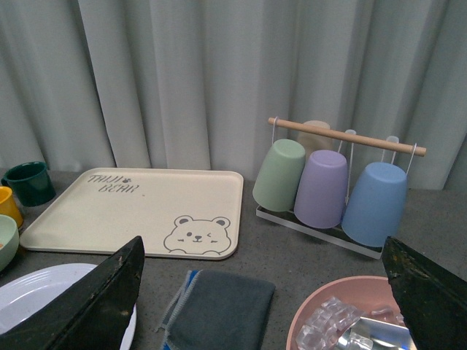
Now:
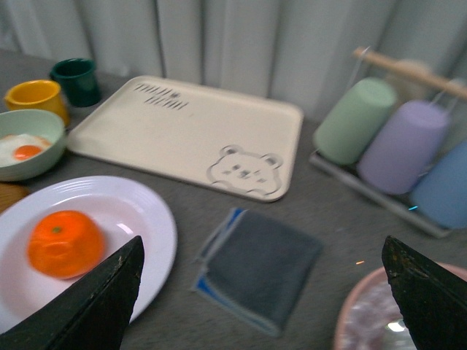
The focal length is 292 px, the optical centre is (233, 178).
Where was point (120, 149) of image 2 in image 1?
[76, 238]
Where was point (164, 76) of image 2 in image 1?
[115, 165]
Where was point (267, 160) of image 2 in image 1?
[217, 223]
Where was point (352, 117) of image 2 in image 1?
[276, 171]
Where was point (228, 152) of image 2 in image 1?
[180, 222]
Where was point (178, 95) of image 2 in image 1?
[129, 180]
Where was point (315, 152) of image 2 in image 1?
[259, 207]
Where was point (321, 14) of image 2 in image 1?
[238, 97]
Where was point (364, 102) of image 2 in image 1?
[281, 157]
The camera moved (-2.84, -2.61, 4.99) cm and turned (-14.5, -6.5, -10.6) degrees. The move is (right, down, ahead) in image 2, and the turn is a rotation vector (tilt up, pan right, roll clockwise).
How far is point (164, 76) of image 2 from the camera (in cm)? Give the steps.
In image 1: (115, 165)
Lens distortion: small
Corrected for the turn = (115, 165) rotated by (14.5, 6.5, 10.6) degrees = (158, 72)
Parallax in x = 158 - 164 = -6 px, too small to triangulate
Depth by eye ≈ 65.4 cm
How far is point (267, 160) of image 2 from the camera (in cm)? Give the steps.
In image 1: (217, 223)
Lens distortion: small
Corrected for the turn = (217, 223) rotated by (14.5, 6.5, 10.6) degrees = (249, 148)
Parallax in x = 249 - 267 = -18 px
Pixels from centre = 249 - 233 = 16 px
Depth = (focal length · move right - pixels from centre · move ahead) / parallax = (292 · (-2.84) - 16 · 4.99) / (-18) = (-829.28 - 79.84) / (-18) = -909.12 / (-18) = 50.5 cm
